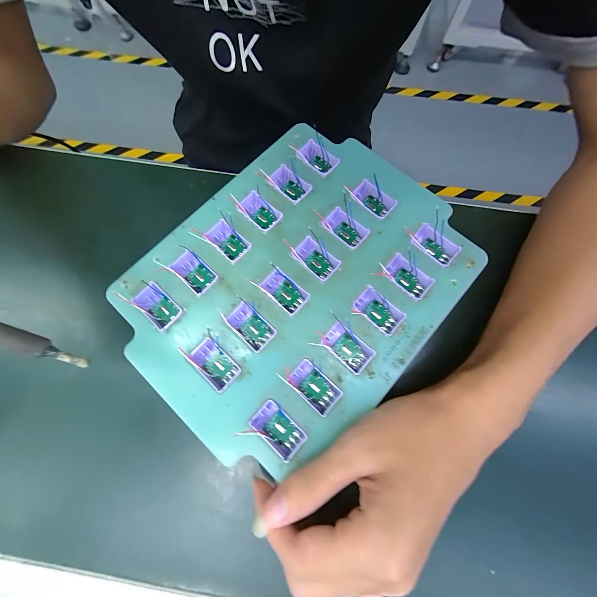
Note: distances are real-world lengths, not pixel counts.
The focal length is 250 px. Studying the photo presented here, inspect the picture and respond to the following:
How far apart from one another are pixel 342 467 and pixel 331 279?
0.356 ft

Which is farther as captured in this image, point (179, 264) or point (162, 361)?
point (179, 264)

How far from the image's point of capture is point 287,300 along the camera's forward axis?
0.581ft

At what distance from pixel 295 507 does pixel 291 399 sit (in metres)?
0.051

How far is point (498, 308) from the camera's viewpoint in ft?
0.589

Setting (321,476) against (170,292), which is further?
(170,292)

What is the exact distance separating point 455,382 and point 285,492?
0.111 metres

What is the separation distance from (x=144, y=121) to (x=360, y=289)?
53.4 cm

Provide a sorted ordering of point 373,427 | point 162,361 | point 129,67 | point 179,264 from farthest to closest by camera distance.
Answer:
point 129,67
point 179,264
point 162,361
point 373,427

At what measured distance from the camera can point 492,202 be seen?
3.578ft

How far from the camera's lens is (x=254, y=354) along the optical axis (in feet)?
0.523

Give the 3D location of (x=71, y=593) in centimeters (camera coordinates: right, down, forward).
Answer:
(-14.3, 18.6, 15.9)

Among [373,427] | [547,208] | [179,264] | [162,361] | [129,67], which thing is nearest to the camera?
[373,427]

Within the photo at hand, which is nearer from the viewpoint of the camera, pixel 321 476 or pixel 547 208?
pixel 321 476

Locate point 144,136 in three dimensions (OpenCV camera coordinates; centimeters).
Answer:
(-28.3, -29.8, 46.4)

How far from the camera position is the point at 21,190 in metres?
0.250

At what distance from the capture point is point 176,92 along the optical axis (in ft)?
1.548

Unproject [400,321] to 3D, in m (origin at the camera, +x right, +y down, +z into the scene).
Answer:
(0.066, 0.015, 0.164)

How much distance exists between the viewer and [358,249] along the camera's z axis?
178mm

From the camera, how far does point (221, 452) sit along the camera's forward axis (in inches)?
5.69

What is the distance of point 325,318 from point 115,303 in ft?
0.458

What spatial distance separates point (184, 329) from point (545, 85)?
1803 millimetres

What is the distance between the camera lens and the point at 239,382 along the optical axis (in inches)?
6.12
